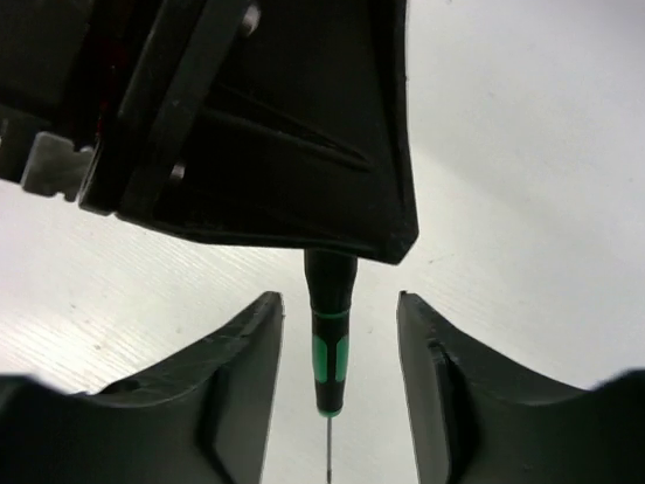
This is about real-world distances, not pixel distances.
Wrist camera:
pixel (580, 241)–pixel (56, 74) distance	363 mm
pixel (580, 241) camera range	340 mm
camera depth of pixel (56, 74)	59 mm
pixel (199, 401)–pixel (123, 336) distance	299 mm
